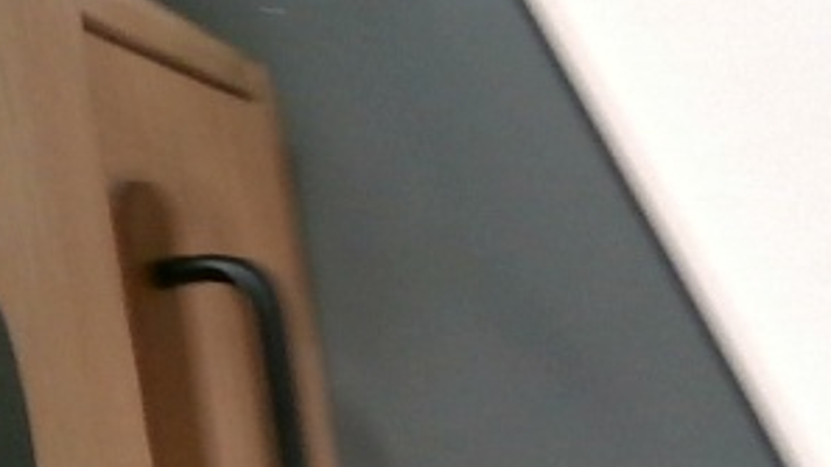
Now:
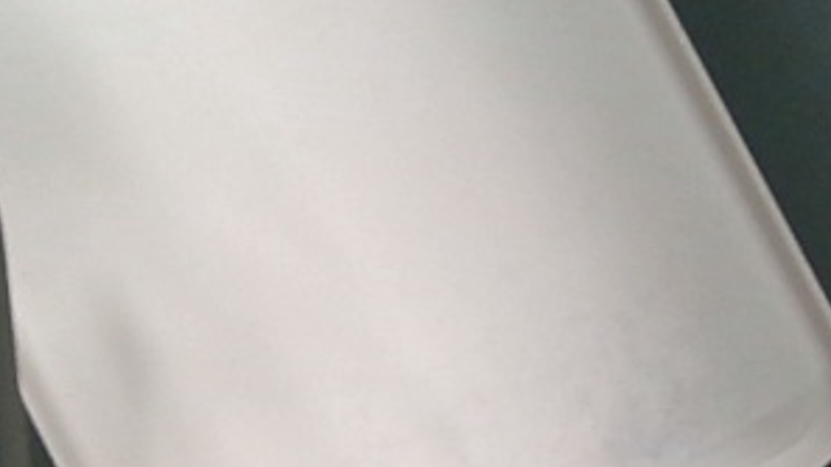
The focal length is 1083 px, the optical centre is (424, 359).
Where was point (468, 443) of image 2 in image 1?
out of view
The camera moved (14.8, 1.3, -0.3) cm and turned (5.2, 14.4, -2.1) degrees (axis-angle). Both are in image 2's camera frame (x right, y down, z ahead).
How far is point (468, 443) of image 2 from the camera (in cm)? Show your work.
Match in image 1: out of view, so can't triangulate
Estimated depth ≈ 39.2 cm
